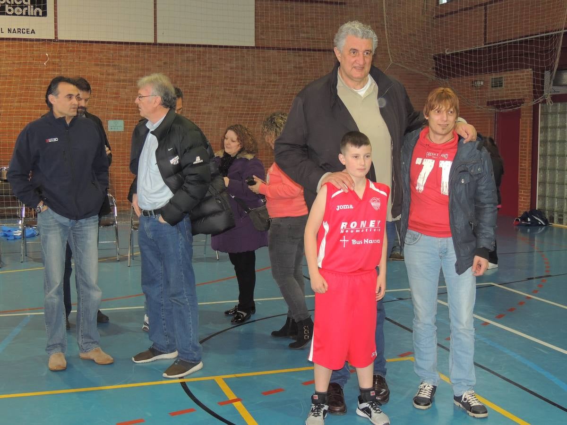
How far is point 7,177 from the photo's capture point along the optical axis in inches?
172

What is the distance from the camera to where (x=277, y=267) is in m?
4.92

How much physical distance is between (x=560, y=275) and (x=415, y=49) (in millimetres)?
8893

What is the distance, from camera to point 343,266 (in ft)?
11.0

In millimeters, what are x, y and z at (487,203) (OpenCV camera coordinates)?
(1182, -53, 3590)

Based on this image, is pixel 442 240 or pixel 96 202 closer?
pixel 442 240

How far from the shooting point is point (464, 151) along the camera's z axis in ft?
11.6

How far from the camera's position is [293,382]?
4152mm

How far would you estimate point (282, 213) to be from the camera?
486 centimetres

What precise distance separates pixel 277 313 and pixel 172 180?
221 centimetres

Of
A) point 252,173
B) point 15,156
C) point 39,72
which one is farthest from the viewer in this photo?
point 39,72

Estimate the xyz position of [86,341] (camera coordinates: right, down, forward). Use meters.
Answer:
(-1.45, 0.95, 4.57)

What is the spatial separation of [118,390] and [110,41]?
11.1 m

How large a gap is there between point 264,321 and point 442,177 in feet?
8.52

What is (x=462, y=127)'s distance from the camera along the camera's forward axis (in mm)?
3613

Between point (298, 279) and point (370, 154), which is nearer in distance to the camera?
point (370, 154)

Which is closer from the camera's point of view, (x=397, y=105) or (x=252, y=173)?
(x=397, y=105)

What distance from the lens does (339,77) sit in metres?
3.68

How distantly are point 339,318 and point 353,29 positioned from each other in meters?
1.61

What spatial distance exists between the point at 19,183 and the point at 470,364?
3197 millimetres

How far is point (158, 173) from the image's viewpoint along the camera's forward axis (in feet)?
13.8

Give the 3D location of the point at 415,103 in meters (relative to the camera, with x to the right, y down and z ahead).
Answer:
(3.36, -2.78, 15.87)

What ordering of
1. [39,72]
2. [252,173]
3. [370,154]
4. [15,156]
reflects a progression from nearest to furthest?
[370,154]
[15,156]
[252,173]
[39,72]
